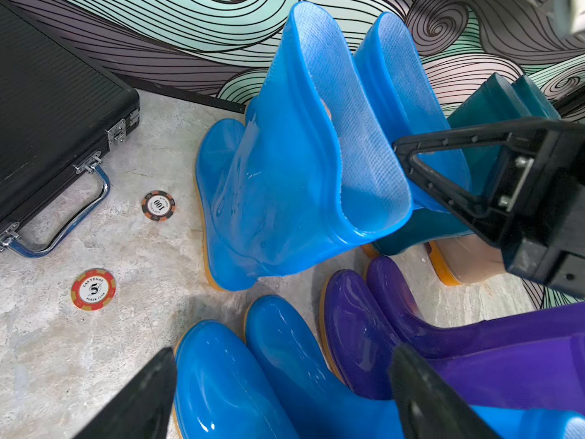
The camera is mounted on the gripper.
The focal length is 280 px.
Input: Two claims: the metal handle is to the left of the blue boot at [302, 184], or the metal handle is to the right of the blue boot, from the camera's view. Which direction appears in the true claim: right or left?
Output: left
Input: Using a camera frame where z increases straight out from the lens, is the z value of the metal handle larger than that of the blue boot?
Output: yes
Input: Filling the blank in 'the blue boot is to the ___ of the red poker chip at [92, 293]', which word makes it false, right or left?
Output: left
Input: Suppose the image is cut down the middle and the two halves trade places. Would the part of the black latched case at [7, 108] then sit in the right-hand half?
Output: yes
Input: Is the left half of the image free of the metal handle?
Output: no
